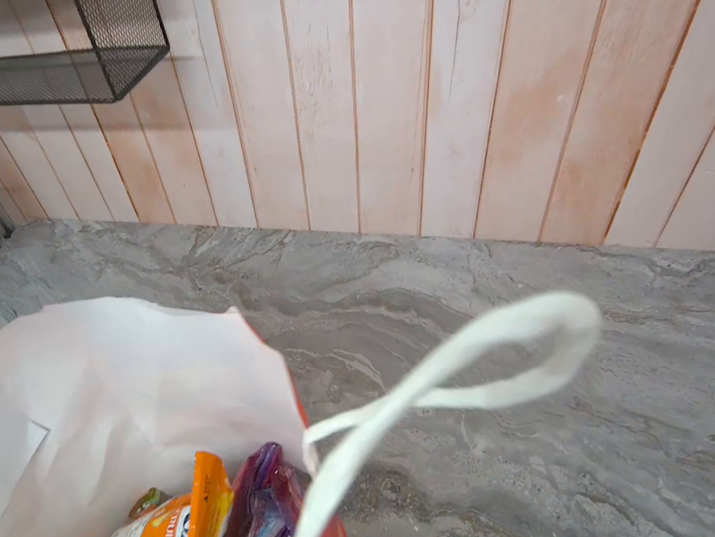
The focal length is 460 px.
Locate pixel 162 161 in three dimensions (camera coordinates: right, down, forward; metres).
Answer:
(-0.273, -0.138, 0.617)

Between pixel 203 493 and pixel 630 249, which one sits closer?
pixel 203 493

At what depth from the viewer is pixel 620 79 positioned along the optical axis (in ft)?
1.603

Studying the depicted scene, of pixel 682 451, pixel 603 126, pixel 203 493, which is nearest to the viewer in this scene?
pixel 203 493

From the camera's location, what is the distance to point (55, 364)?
0.713 feet

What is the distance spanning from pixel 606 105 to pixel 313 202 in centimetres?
32.2

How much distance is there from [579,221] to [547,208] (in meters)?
0.038

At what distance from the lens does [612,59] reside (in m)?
0.479

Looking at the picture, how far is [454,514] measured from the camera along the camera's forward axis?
388 mm

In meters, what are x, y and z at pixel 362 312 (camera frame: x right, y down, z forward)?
(0.000, 0.049, 0.542)

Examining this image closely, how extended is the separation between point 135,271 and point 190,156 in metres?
0.170

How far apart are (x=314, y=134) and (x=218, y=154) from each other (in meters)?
0.134

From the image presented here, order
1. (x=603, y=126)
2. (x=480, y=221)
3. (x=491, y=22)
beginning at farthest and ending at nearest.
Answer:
(x=480, y=221), (x=603, y=126), (x=491, y=22)

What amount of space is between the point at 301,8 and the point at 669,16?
31.6 cm

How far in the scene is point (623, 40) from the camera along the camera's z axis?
469mm

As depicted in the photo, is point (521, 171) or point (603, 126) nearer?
point (603, 126)

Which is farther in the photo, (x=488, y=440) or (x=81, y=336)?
(x=488, y=440)

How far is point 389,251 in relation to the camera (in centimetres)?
61.0

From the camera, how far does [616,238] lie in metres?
0.590

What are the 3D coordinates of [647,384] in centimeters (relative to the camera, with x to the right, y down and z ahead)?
(25.7, 10.2, 46.9)

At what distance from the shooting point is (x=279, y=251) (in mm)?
624

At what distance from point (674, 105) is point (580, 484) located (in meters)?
0.334

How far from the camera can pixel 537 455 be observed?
0.422 m
